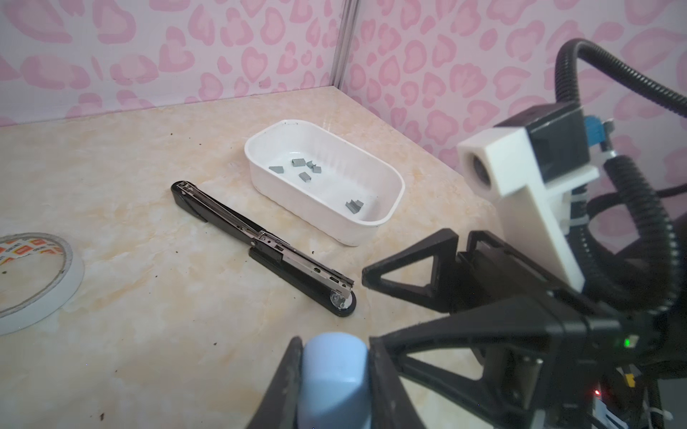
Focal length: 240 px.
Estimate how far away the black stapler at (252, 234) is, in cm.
31.6
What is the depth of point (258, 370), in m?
0.240
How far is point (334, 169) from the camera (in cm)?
47.1
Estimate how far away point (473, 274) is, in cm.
16.9
